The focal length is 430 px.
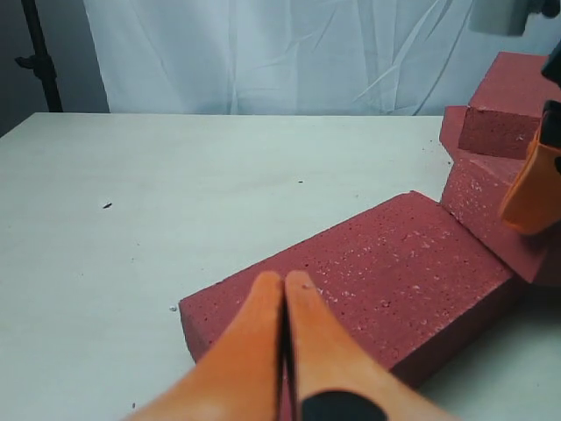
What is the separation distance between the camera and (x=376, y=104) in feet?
2.294

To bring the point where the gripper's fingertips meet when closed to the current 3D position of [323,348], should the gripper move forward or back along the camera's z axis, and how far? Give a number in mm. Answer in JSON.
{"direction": "back", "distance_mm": 41}

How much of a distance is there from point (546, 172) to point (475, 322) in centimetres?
11.2

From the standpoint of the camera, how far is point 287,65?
2.206 ft

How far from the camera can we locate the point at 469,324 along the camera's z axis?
0.966 ft

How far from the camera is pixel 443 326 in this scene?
0.267 meters

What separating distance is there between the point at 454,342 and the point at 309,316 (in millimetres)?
243

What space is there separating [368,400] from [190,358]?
0.901 feet

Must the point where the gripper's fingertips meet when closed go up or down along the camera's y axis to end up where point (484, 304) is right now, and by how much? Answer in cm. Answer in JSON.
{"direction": "down", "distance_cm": 4.5}

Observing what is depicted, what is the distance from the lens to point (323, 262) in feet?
1.039

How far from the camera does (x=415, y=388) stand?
287 mm

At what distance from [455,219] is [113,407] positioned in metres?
0.288

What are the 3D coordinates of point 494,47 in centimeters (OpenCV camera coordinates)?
(32.2, -21.4, 65.2)

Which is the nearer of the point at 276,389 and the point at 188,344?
the point at 276,389

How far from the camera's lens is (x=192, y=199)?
483mm

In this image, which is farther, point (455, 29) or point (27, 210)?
point (455, 29)

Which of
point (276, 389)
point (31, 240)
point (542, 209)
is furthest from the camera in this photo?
point (31, 240)

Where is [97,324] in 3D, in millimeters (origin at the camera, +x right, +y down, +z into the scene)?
(-140, 103, 336)

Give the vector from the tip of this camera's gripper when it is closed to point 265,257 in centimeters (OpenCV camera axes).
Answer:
(-1.5, 3.0, 28.1)

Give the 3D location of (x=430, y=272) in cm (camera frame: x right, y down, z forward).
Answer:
(10.7, 5.7, 30.7)

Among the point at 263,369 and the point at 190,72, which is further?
the point at 190,72

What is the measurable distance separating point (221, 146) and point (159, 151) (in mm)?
82

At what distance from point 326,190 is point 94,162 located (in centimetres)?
30.1

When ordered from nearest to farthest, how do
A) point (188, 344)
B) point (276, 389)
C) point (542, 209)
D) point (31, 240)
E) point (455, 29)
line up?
point (276, 389) → point (542, 209) → point (188, 344) → point (31, 240) → point (455, 29)

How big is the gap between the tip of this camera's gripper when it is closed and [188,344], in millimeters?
210

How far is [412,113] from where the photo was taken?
2.316 feet

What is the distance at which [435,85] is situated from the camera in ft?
2.234
